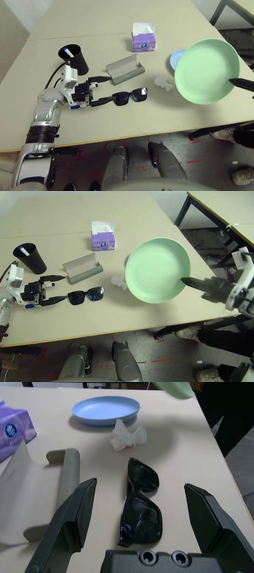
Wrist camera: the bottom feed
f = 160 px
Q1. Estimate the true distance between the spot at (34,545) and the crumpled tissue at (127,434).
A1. 24.6 cm

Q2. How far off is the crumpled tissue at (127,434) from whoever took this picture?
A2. 32.3 cm

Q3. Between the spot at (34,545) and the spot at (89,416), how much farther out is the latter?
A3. 25.7 cm

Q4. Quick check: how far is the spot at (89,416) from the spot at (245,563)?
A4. 45.6 cm

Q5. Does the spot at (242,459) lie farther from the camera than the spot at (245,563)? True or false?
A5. true

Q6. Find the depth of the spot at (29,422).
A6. 34.7 cm

